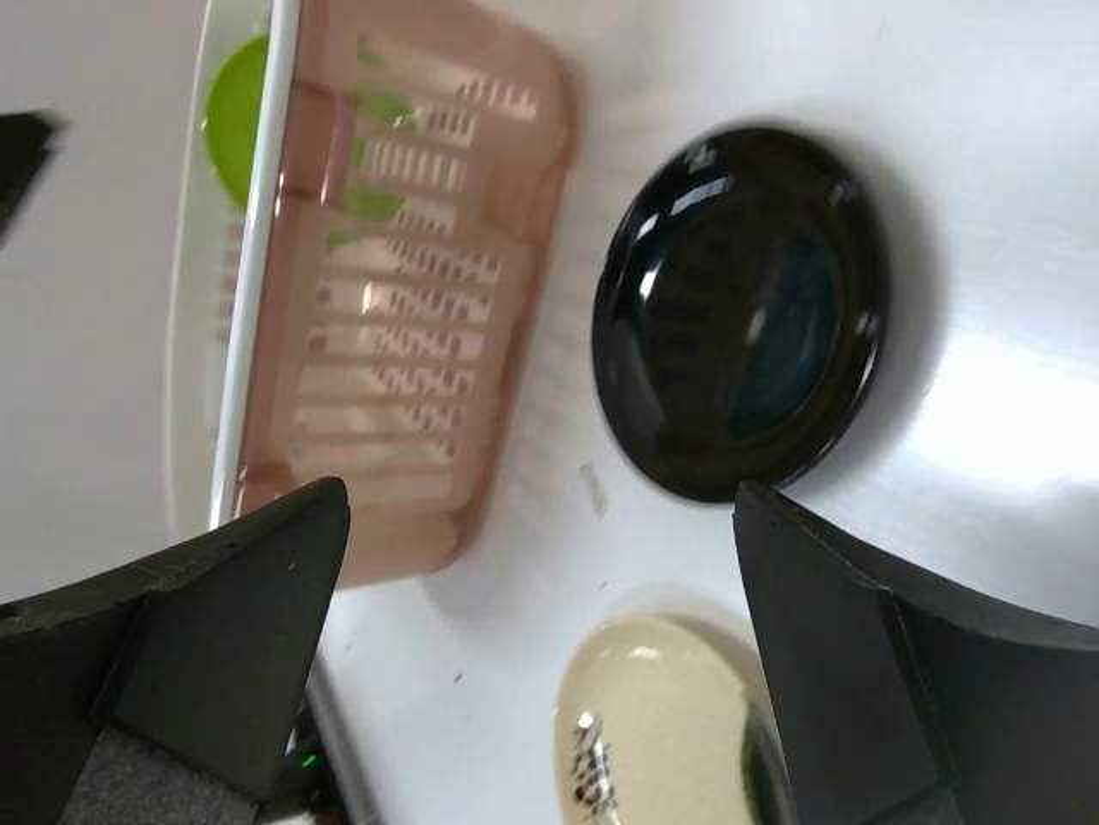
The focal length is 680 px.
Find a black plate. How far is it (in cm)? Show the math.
Pixel: (739, 327)
Endpoints: (689, 498), (789, 133)
Size in the image = √((789 - 689)² + (498 - 133)²) = 378 px
Physical size ≈ 14.1 cm
Depth = focal length × physical size / size in the image = 680 × 14.1 / 378 = 25.4 cm
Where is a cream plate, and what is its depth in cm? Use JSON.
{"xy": [649, 717], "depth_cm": 30.0}
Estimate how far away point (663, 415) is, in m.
0.296
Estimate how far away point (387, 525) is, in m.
0.396
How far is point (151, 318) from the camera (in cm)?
71.7
